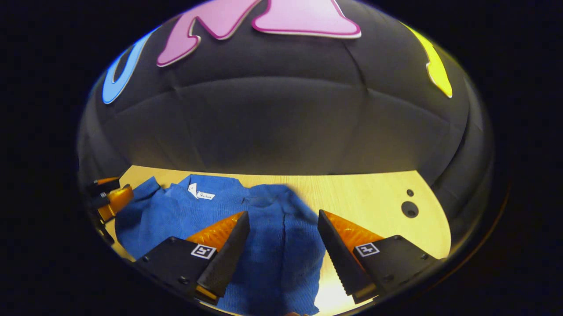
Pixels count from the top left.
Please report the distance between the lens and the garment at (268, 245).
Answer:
Maybe 6.5 inches.
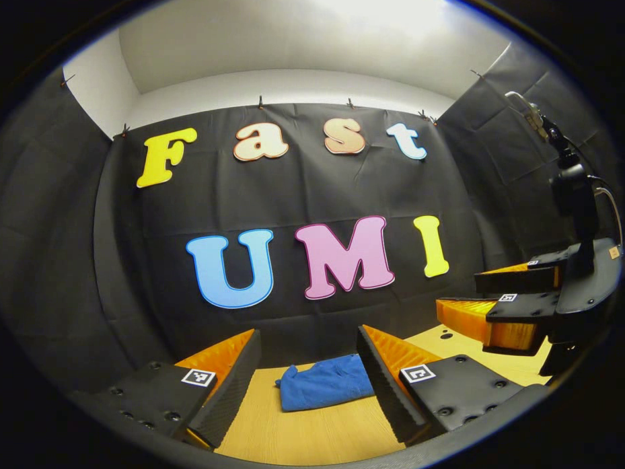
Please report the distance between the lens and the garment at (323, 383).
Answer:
Maybe 22.3 inches.
